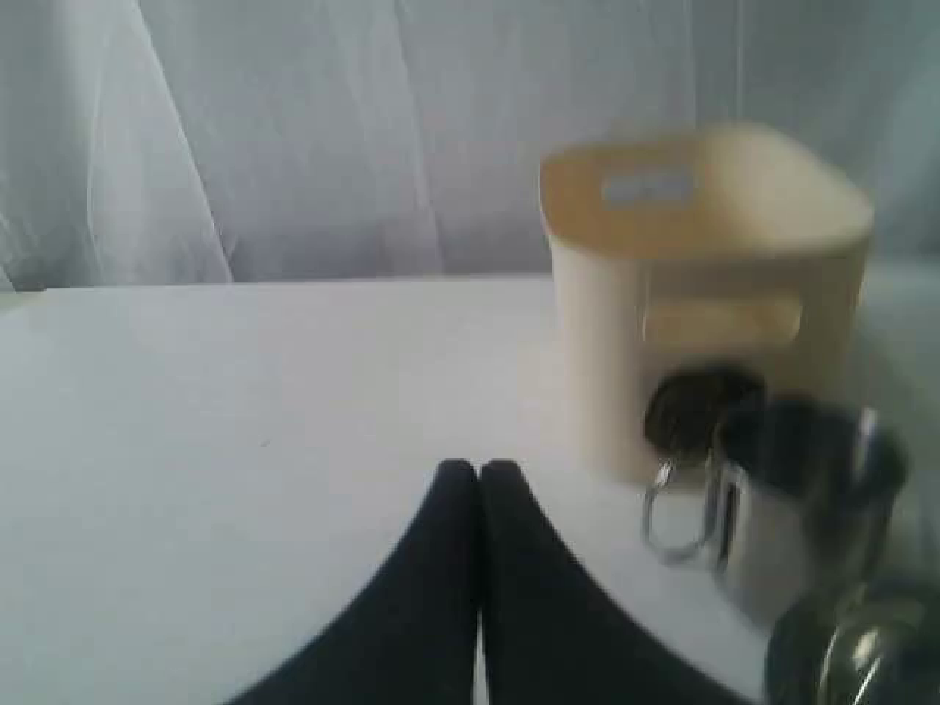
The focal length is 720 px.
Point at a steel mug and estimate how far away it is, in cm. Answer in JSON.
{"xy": [808, 476], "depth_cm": 37.3}
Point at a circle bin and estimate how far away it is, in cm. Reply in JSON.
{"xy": [713, 228], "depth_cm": 58.0}
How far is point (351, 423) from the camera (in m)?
0.533
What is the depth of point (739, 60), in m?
0.650
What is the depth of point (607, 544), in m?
0.403
